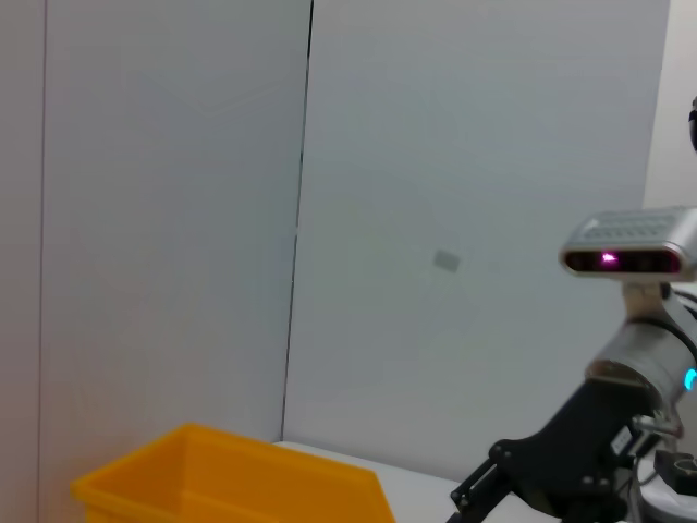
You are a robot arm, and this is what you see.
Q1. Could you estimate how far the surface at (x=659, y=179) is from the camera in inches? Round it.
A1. 88 inches

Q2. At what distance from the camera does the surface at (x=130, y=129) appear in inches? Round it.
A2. 22 inches

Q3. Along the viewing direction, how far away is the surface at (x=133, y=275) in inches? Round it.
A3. 23 inches

